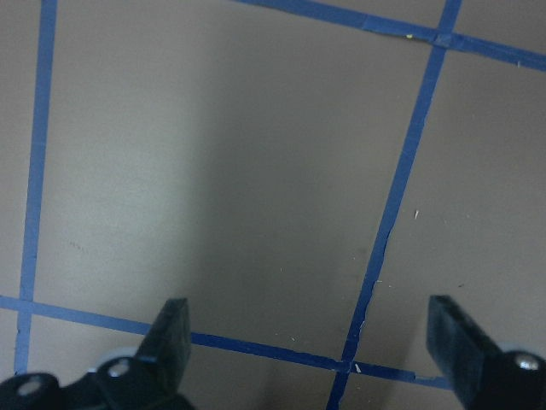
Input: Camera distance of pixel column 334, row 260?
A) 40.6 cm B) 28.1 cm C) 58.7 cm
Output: B
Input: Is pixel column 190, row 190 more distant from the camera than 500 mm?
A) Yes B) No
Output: B
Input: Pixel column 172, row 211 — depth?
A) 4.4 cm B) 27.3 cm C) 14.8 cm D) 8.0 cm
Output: B
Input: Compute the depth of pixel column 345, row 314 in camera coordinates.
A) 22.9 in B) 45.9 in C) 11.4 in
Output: C
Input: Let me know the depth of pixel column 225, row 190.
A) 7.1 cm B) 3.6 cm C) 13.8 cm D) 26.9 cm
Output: D
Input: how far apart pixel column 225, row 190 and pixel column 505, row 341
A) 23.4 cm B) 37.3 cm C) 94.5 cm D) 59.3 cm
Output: A
